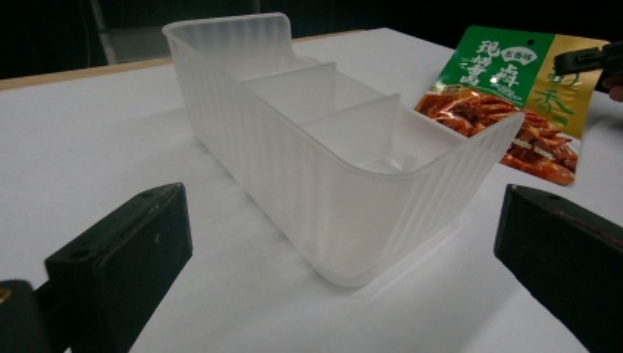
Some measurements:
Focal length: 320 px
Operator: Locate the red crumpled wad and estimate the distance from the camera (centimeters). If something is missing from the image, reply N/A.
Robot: N/A
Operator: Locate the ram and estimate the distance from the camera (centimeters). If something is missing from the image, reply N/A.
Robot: N/A
